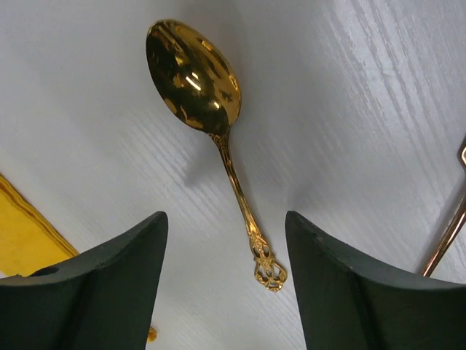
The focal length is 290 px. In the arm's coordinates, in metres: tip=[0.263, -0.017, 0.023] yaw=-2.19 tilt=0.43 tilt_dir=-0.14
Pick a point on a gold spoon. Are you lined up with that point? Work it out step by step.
Gold spoon: pixel (219, 139)
Spot straight below the gripper: (230, 203)
Offset right in the image ≈ -0.005 m
Offset up in the image ≈ 0.041 m
Image right, in the arm's axes = (cos(yaw), sin(yaw)) = (cos(-2.19), sin(-2.19)) = (-0.580, -0.814)
Image up, in the arm's axes = (-sin(yaw), cos(yaw)) = (0.814, -0.580)
Move = offset right * image right + offset up * image up = -0.005 * (-0.580, -0.814) + 0.041 * (0.814, -0.580) = (0.036, -0.020) m
Goal = tip + move = (0.263, -0.017) + (0.036, -0.020) = (0.299, -0.037) m
Distance to move = sqrt(0.036^2 + (-0.020)^2) = 0.041 m
Lined up (within 0.02 m)? 0.041 >= 0.02, so no
